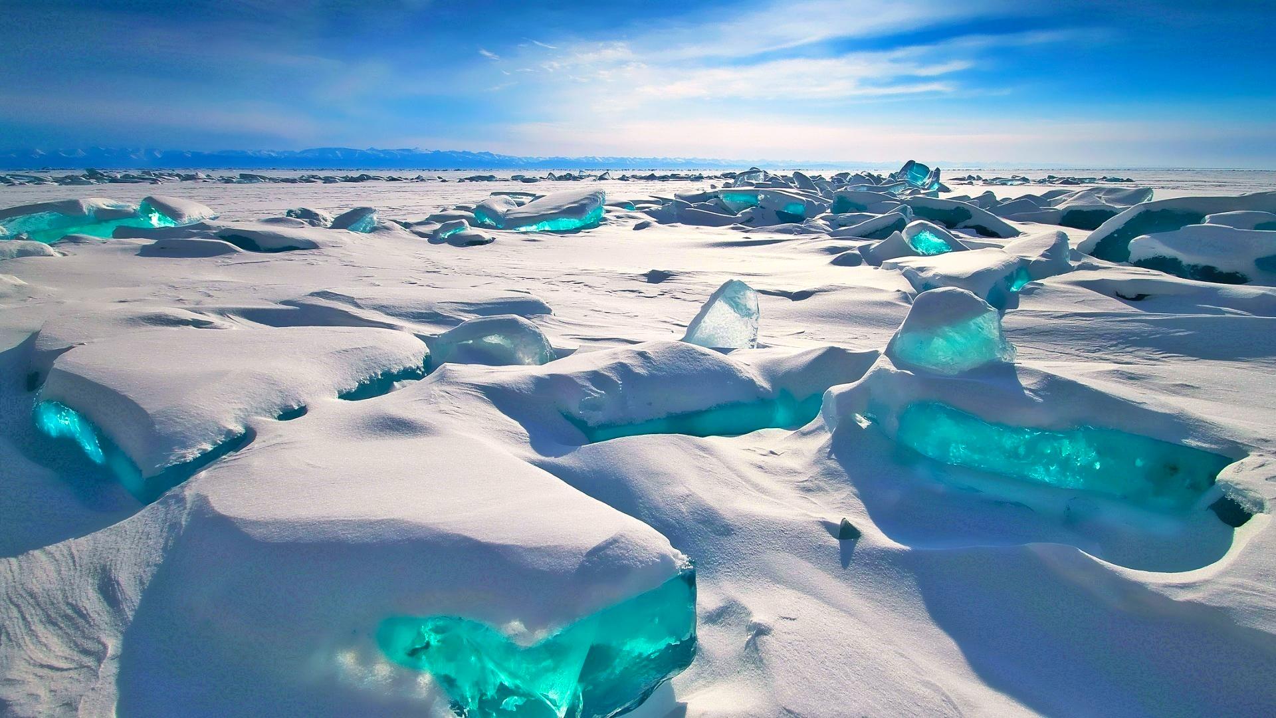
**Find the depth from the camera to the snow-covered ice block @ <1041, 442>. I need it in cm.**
221

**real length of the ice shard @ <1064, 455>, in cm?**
93

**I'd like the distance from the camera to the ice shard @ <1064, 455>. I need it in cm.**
220

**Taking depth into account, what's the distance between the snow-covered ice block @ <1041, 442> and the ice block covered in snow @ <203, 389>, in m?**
2.47

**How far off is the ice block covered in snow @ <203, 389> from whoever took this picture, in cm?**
219

